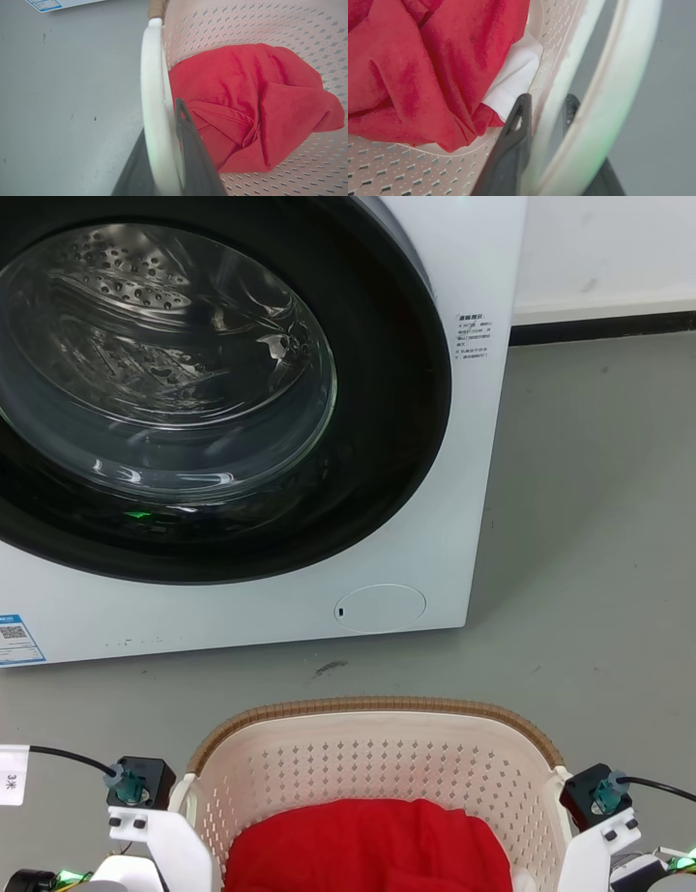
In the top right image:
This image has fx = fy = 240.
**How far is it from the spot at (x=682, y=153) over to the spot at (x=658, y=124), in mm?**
approx 57 mm

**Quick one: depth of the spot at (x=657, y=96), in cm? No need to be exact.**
Looks like 35 cm.

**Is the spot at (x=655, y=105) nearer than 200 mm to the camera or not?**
No

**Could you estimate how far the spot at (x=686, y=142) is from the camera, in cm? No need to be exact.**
That's 35 cm.

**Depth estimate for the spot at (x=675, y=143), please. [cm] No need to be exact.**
It's about 35 cm away.

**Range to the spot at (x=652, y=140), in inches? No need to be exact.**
Roughly 14 in from the viewpoint.

